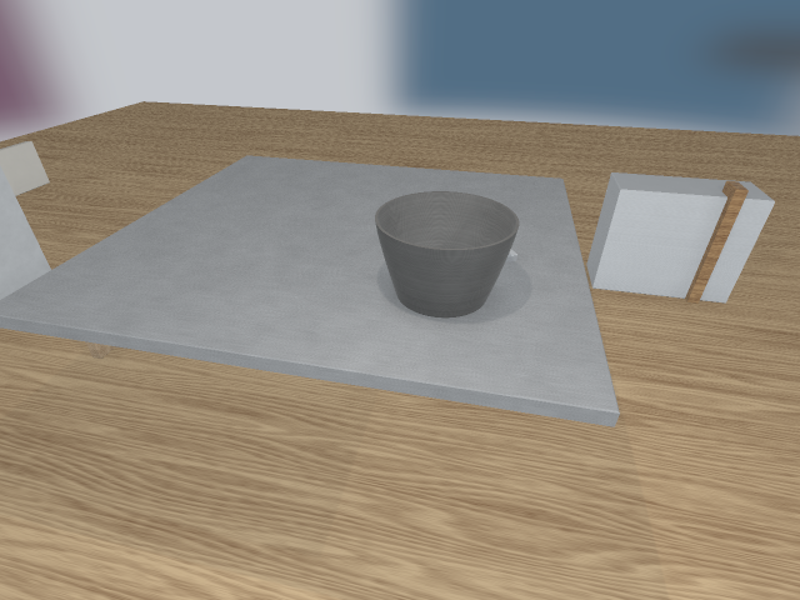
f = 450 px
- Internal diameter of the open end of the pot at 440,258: 0.226 metres
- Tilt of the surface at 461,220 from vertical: 13 degrees
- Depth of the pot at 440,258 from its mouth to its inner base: 0.142 metres
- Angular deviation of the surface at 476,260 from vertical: 11 degrees
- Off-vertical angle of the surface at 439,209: 12 degrees
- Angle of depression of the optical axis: 34 degrees
